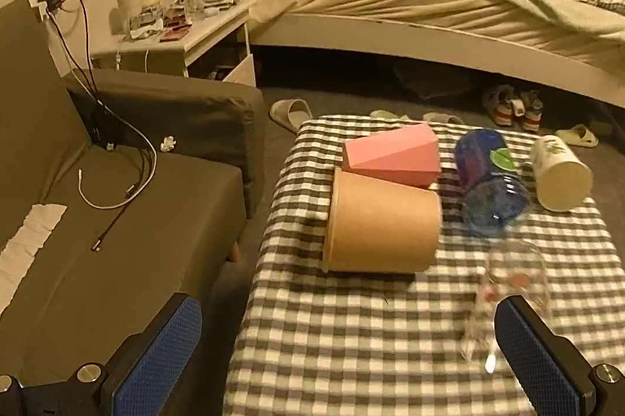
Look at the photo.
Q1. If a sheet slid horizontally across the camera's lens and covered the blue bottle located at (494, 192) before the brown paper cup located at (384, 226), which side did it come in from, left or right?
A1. right

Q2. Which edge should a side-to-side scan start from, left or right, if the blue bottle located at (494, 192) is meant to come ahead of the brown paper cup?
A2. right

